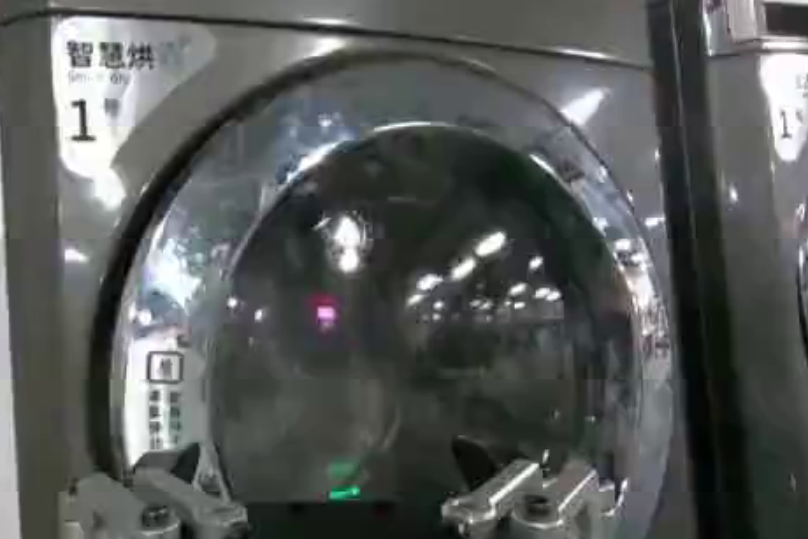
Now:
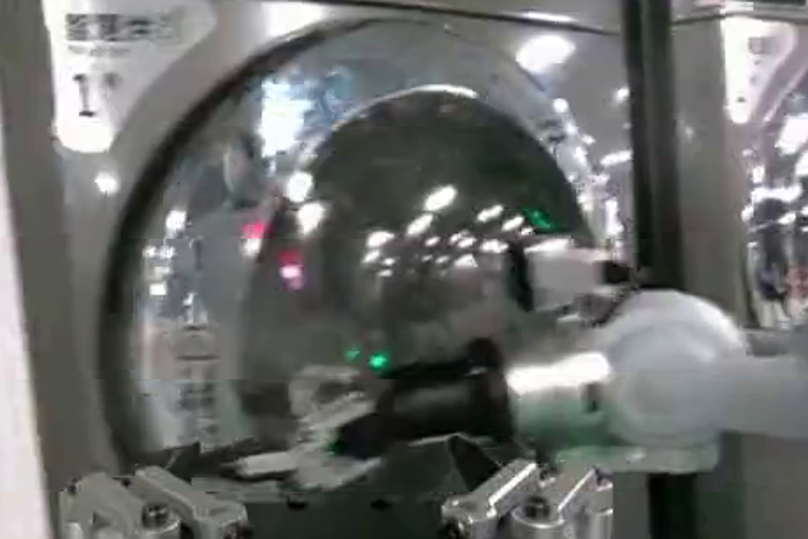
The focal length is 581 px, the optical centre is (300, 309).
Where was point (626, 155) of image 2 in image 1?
[660, 195]
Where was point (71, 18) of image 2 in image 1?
[73, 46]
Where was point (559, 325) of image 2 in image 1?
moved
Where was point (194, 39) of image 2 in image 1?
[197, 67]
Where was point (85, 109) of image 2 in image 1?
[84, 134]
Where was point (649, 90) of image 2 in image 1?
[683, 127]
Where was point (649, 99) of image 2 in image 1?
[684, 136]
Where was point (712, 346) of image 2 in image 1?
moved
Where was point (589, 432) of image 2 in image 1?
hidden
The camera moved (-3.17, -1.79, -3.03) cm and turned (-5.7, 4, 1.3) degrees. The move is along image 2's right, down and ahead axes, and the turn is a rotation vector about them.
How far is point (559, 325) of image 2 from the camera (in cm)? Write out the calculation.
In image 1: it moved, so can't triangulate
Depth by eye ≈ 33.3 cm
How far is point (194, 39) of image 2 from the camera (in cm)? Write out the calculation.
In image 1: (197, 67)
Lens distortion: small
With the camera's turn undone = (197, 67) rotated by (5.7, -4, -1.3) degrees = (142, -5)
Parallax in x = 142 - 194 = -52 px
Pixels from centre = 142 - 300 = -158 px
Depth = (focal length * move right - pixels from centre * move ahead) / parallax = (581 * (-3.17) - (-158) * (-3.03)) / (-52) = (-1841.77 - 478.74) / (-52) = -2320.51 / (-52) = 44.6 cm
